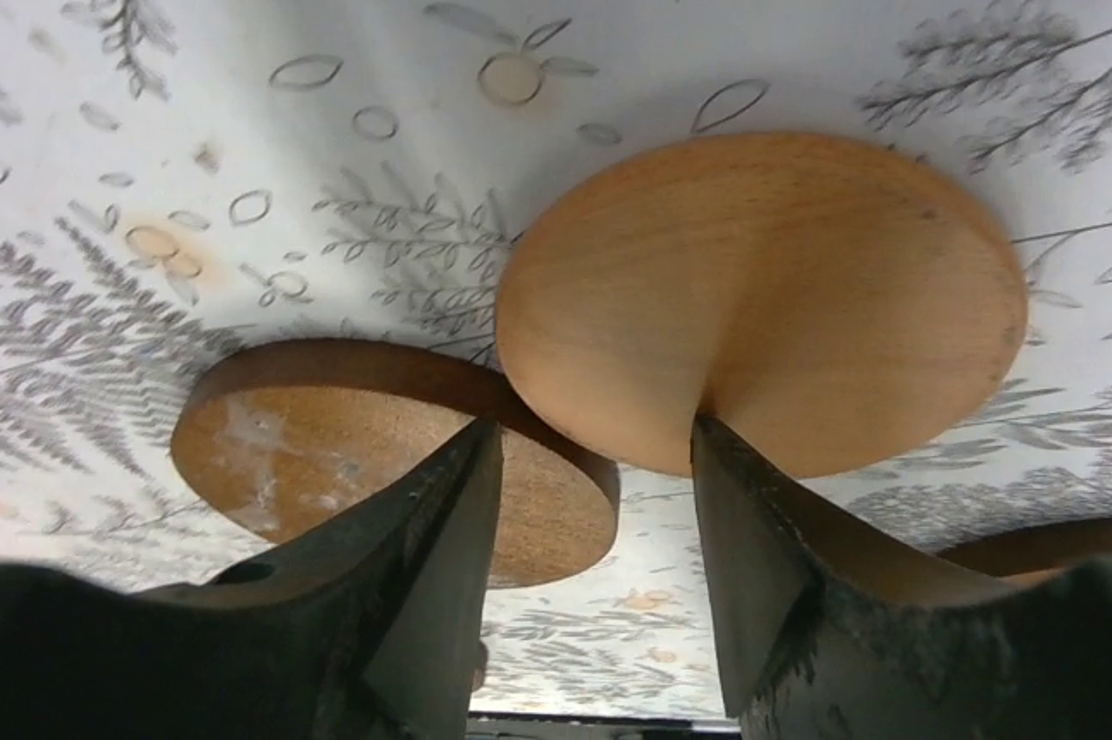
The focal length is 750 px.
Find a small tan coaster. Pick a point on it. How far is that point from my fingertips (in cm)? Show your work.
Where the fingertips would meet: at (595, 427), depth ≈ 14.9 cm
Small tan coaster: at (759, 276), depth ≈ 11.5 cm
Ahead = object depth - fingertip depth = 11.5 - 14.9 = -3.4 cm
Right of the fingertips ≈ 2.6 cm
Down from the fingertips ≈ -2.7 cm
Straight-line distance = sqrt(ahead^2 + right^2 + down^2) = sqrt((-3.4)^2 + 2.6^2 + (-2.7)^2) = 5.1 cm
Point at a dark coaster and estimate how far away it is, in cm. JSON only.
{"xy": [364, 432], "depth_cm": 15.6}
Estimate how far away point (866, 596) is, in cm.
5.8
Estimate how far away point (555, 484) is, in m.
0.169
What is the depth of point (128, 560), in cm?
27.4
